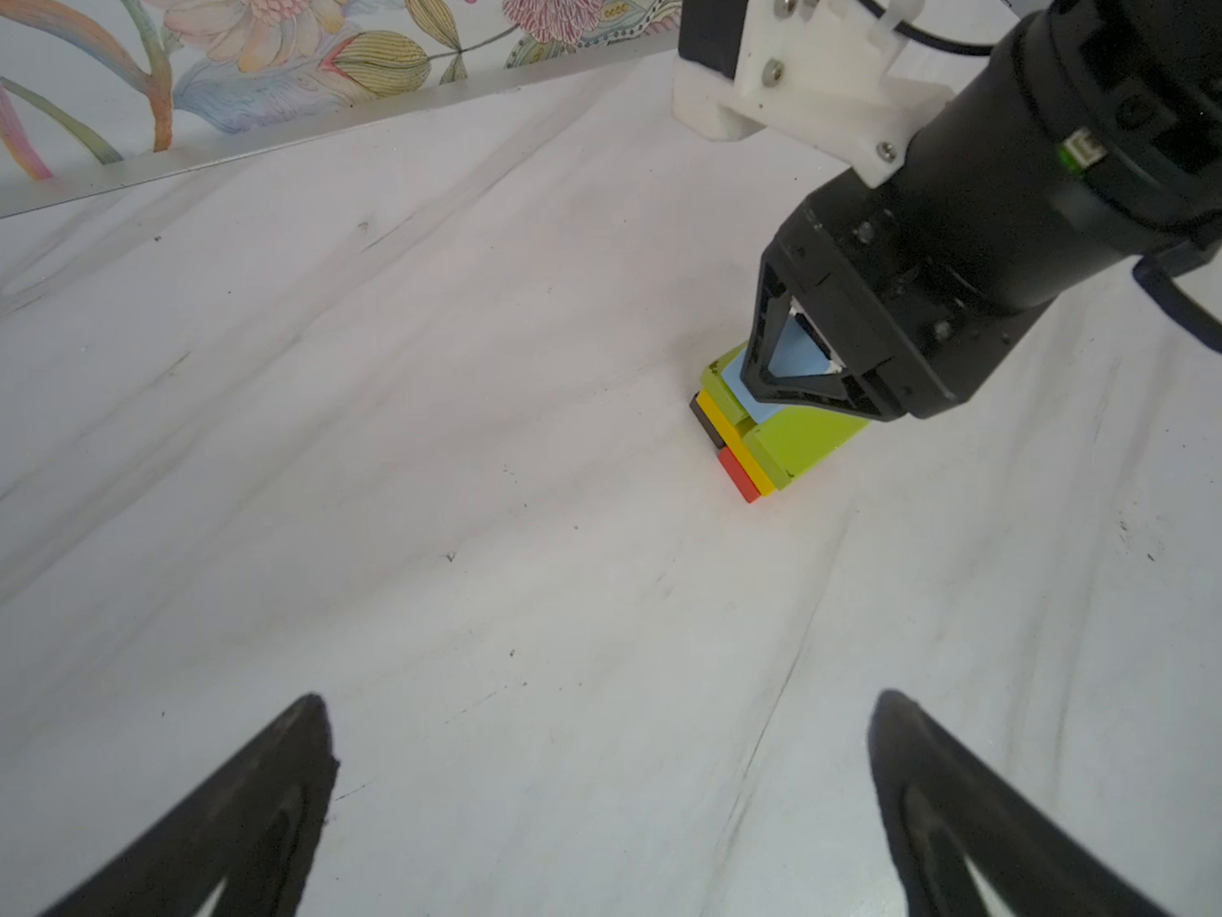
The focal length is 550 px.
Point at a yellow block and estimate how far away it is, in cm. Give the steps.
Pixel: (706, 404)
Edge pixels: (700, 392), (770, 493)
Apparent size = √((770 - 700)² + (493 - 392)²) = 123 px
Physical size ≈ 6.0 cm
Depth = focal length × physical size / apparent size = 550 × 6.0 / 123 = 26.8 cm
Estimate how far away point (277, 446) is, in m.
0.28
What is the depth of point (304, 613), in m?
0.26
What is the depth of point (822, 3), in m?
0.16
